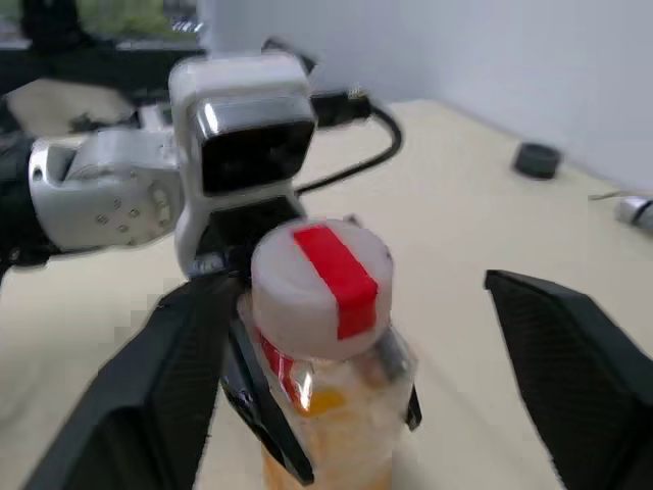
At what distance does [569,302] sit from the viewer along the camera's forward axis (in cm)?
7.5

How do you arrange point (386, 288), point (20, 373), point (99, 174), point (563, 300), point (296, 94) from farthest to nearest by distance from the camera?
point (20, 373) > point (99, 174) > point (296, 94) > point (386, 288) > point (563, 300)

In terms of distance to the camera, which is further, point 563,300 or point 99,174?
point 99,174

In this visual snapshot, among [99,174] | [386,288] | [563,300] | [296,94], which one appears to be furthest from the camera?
[99,174]

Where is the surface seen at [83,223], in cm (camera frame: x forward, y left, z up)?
(22.0, 13.1, 1.3)

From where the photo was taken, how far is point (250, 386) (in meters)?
0.130

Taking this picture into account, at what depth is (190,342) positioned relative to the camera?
7.0 cm

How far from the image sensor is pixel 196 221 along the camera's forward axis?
0.590ft

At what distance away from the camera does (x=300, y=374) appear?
0.120 m

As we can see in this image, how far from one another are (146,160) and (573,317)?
210 mm

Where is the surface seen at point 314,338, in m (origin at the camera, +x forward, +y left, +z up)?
(0.107, 0.002, -0.025)

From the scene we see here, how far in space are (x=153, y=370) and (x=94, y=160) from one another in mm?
190

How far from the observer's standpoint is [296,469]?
5.04 inches

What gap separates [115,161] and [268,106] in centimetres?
11.6

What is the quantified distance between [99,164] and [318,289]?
167mm

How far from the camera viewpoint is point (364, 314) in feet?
0.348

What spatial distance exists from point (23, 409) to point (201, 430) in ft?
0.855

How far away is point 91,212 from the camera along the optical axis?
218 millimetres

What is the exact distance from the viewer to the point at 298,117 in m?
0.140

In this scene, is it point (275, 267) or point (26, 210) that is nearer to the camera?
point (275, 267)

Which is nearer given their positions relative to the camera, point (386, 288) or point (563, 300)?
point (563, 300)

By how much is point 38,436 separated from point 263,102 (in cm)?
25.1

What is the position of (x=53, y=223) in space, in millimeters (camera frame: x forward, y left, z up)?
(216, 145, 12)
